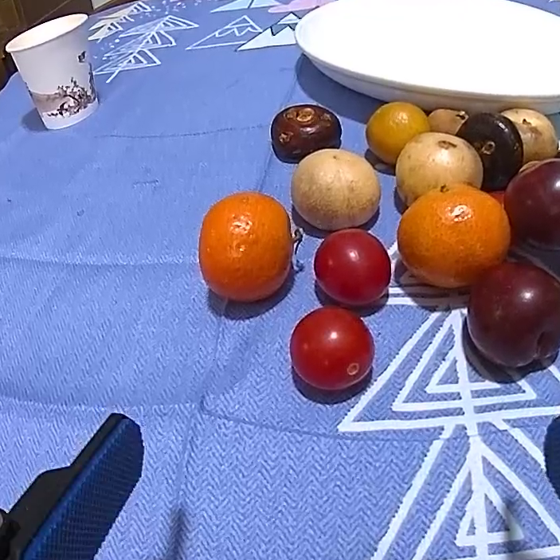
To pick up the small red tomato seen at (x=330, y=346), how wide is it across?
1.2 in

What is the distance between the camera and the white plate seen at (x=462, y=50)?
15.2 in

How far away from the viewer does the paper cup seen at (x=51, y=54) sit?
11.9 in

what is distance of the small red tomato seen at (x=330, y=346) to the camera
6.6 in

